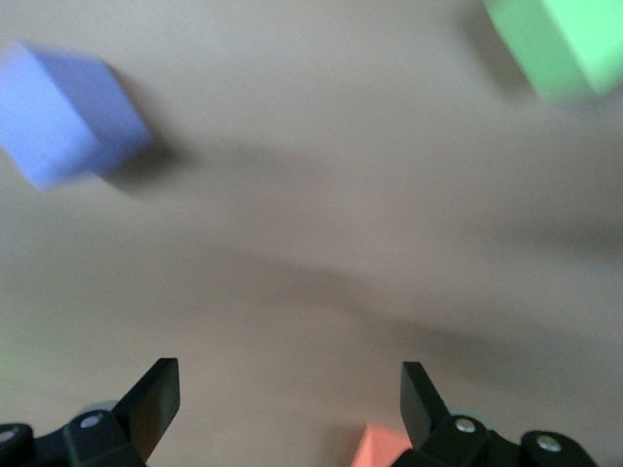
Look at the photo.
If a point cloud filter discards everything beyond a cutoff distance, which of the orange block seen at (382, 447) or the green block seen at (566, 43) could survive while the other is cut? the green block
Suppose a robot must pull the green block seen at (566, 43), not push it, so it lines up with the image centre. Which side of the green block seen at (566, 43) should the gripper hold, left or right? left
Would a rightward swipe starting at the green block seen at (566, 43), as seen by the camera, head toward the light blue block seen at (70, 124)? no
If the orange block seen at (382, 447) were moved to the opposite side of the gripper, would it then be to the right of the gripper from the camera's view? no
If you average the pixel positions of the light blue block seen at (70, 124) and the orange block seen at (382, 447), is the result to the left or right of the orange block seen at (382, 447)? left
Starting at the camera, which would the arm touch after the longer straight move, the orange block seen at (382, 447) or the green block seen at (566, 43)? the orange block
